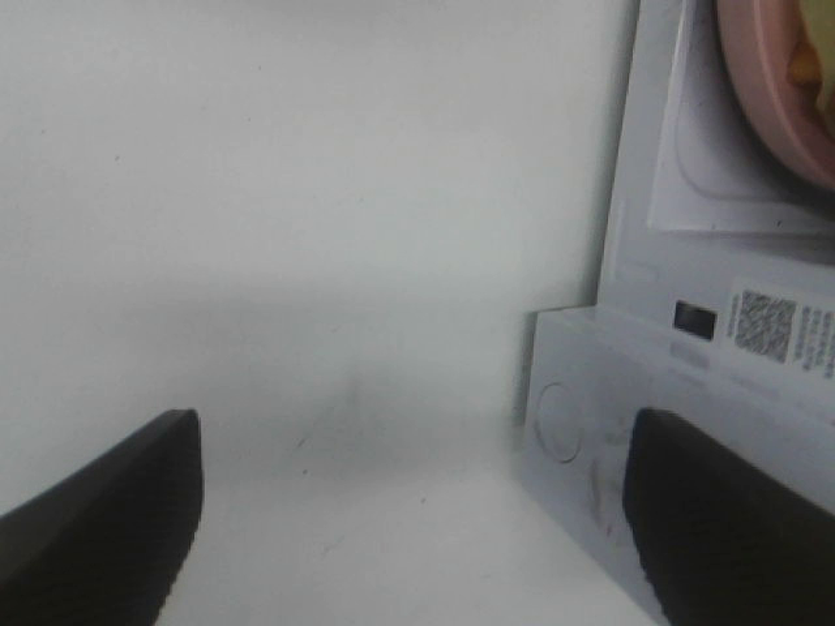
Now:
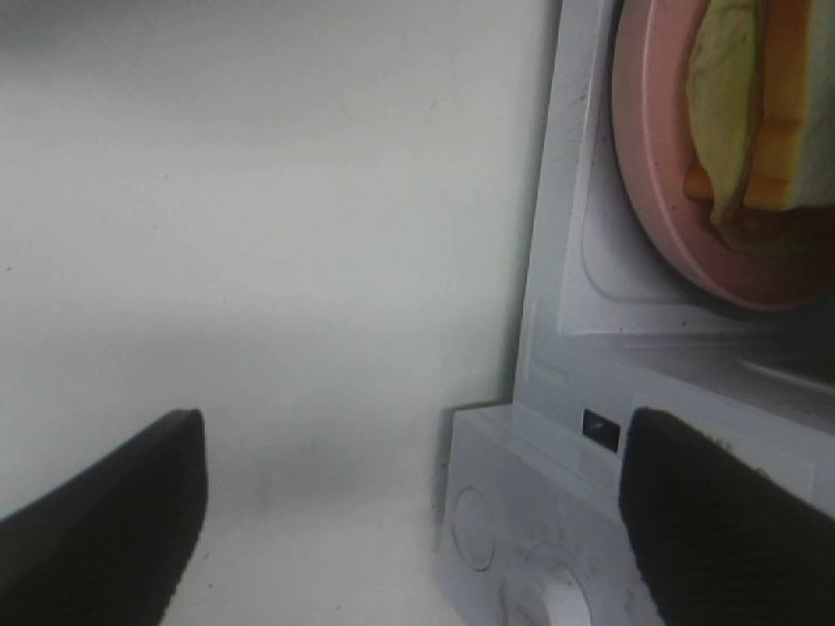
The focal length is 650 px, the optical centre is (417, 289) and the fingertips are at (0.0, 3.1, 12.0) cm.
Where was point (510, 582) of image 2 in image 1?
[602, 462]
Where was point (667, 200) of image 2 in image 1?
[775, 77]
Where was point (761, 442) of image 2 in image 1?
out of view
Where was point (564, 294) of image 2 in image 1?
[656, 187]
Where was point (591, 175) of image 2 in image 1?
[688, 59]
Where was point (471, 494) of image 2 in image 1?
[556, 390]
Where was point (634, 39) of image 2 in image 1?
out of view
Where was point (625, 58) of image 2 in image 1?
out of view
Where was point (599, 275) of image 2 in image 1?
[693, 169]
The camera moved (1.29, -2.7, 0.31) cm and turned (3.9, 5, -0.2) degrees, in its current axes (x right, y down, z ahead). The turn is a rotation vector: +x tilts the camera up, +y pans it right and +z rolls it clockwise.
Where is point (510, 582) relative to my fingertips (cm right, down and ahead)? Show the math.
Match in image 1: (602, 462)
Lens distortion: small
With the camera's turn undone = (602, 462) rotated by (-3.9, -5, 0.2) degrees = (544, 507)
Shift in y = 507 − 582 = -75 px
Pixels from centre = 507 − 289 = 218 px
Depth = (focal length × move down − pixels from centre × move ahead) ÷ shift = (650 × (-2.7) − 218 × 0.31) ÷ (-75) = (-1755 − 67.58) ÷ (-75) = -1822.58 ÷ (-75) = 24.3 cm
Right of the camera = (x − centre x) × depth ÷ focal length = (510 − 417) × 24.3 ÷ 650 = 3.5 cm
Down from the camera = (y − centre y) × depth ÷ focal length = (582 − 289) × 24.3 ÷ 650 = 11.0 cm
Offset = (right, down, depth) − fingertips = (3.5, 11.0, 24.3) − (0.0, 3.1, 12.0) = (3.5, 7.9, 12.3) cm
Would the fingertips close on that exact spot? no
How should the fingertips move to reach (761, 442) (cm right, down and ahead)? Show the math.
Match in image 1: out of view, so can't triangulate
Depth ≈ 18.4 cm
Right of the camera = (x − centre x) × depth ÷ focal length = (761 − 417) × 18.4 ÷ 650 = 9.7 cm
Down from the camera = (y − centre y) × depth ÷ focal length = (442 − 289) × 18.4 ÷ 650 = 4.3 cm
Offset = (right, down, depth) − fingertips = (9.7, 4.3, 18.4) − (0.0, 3.1, 12.0) = (9.7, 1.2, 6.4) cm
Would the fingertips close on that exact spot? no
